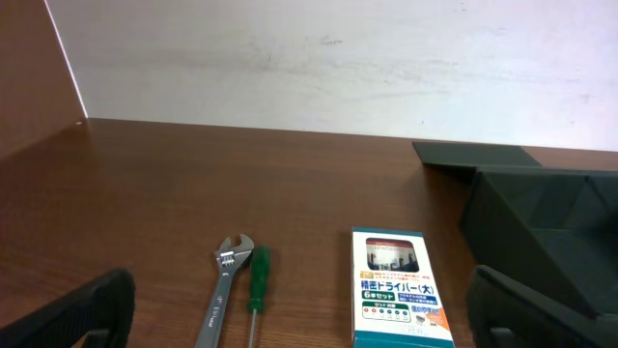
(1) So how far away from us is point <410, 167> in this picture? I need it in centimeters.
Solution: around 50.5 cm
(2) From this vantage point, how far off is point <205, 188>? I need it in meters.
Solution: around 0.445 m
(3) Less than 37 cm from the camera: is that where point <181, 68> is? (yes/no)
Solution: no
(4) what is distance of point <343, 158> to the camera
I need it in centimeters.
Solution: around 52.8 cm
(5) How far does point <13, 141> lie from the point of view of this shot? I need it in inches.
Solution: around 20.7 in
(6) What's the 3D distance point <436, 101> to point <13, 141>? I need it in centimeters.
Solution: around 74.0 cm
